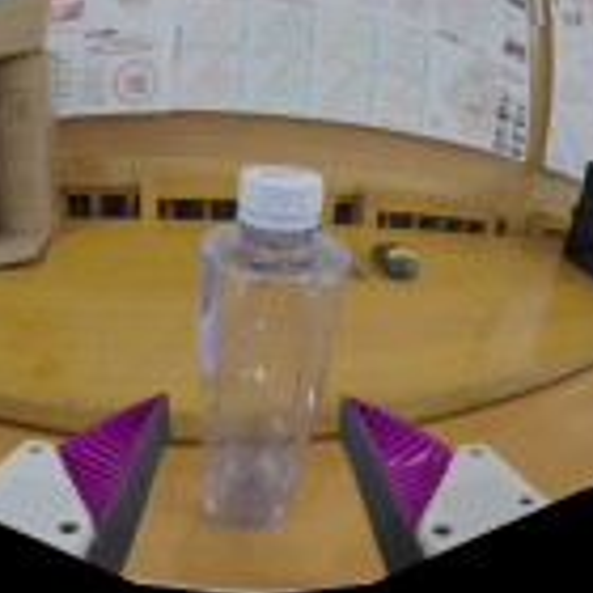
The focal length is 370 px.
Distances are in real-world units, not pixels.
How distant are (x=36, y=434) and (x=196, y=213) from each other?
1.720 ft

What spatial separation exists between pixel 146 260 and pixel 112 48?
0.40 metres

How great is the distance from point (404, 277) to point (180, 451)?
0.37 m

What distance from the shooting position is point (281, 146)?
0.65 metres

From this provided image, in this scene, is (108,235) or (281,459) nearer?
(281,459)

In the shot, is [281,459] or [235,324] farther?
[281,459]

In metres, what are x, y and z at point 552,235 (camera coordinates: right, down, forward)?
(0.763, -0.155, 0.882)

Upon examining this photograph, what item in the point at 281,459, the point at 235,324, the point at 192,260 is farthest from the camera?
the point at 192,260

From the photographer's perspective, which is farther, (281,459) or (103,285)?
(103,285)

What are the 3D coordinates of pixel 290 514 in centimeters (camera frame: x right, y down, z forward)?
(0.0, 16.2, 23.9)

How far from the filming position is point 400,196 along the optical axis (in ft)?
2.40

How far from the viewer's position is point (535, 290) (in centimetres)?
53.4

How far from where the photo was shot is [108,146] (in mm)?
578

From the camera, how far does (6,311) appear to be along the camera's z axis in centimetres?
30.9

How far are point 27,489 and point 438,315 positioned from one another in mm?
438

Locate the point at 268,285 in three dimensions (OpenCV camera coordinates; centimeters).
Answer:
(-1.0, -0.4, 13.3)

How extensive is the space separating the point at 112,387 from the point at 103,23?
24.06 inches

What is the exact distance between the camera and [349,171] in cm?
69.5

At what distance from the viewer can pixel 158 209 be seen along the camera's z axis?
2.080 feet

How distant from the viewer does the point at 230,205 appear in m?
0.69

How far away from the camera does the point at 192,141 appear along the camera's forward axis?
2.004 ft

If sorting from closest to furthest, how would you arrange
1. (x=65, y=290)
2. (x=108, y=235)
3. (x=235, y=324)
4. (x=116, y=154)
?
1. (x=235, y=324)
2. (x=65, y=290)
3. (x=108, y=235)
4. (x=116, y=154)

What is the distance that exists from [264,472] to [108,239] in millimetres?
465
